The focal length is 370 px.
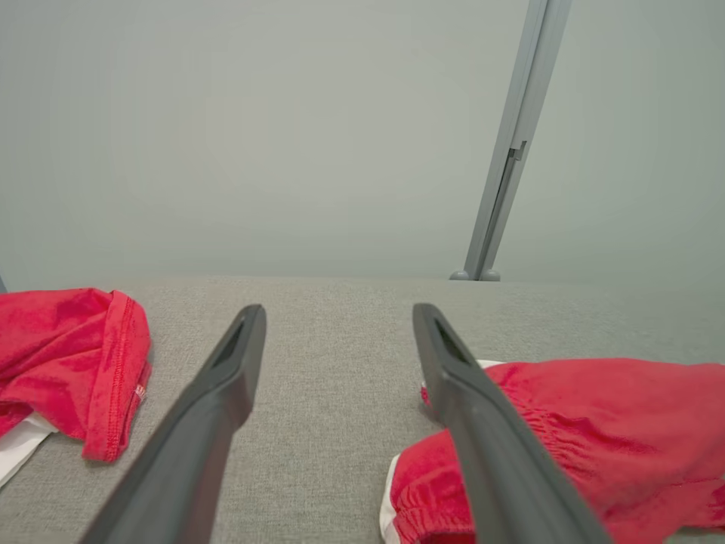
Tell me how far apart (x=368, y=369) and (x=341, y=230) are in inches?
17.96

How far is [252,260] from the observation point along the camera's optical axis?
0.733m

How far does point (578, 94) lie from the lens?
65.8cm

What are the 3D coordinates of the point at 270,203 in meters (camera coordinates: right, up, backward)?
(-0.169, 0.126, -0.685)

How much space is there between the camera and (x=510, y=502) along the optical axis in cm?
5.5

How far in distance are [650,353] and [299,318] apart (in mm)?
336

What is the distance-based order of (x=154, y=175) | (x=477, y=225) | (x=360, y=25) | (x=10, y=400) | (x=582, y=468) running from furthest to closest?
(x=477, y=225)
(x=154, y=175)
(x=360, y=25)
(x=10, y=400)
(x=582, y=468)

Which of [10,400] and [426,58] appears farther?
[426,58]

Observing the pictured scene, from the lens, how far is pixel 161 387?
26.5cm

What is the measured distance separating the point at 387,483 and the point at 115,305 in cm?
24.7

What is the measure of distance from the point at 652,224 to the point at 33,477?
3.339ft

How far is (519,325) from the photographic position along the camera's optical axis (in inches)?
14.90

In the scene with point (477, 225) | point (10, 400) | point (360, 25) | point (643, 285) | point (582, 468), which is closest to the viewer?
point (582, 468)

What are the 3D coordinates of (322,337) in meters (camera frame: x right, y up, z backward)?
(-0.036, -0.060, -0.334)

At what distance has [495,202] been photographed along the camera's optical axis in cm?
73.7

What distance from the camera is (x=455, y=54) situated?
1.993 ft

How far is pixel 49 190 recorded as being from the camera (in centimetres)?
63.0

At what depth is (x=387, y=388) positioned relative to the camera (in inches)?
11.06

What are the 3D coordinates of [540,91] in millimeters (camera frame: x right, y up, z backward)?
(305, 309, -653)

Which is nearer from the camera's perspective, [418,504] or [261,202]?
[418,504]

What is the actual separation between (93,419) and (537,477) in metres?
0.252

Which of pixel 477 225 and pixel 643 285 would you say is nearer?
pixel 477 225

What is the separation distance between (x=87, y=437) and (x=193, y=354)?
0.339 feet
